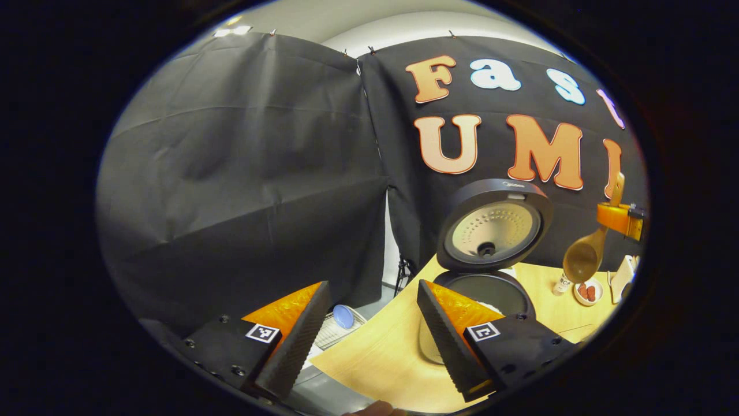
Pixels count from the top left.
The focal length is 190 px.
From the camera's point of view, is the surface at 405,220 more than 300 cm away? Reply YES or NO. NO.
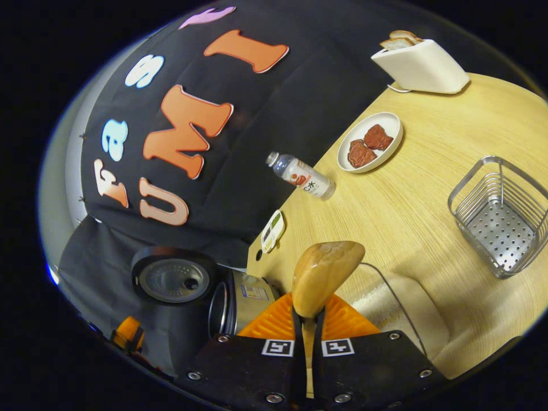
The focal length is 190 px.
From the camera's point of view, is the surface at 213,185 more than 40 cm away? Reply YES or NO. YES.
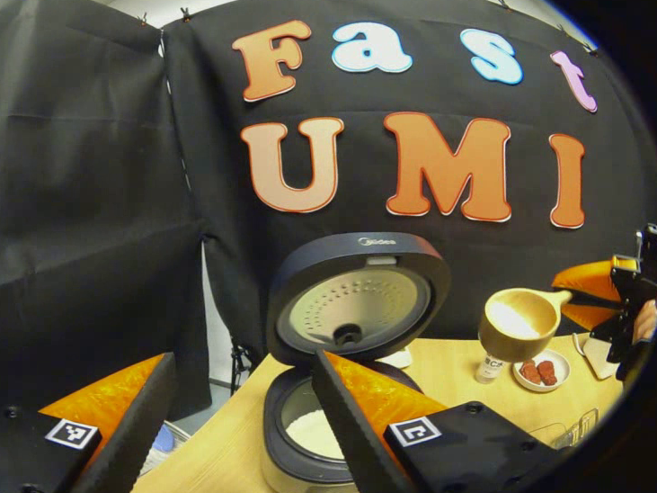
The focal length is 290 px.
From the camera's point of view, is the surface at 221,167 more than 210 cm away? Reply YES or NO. NO.
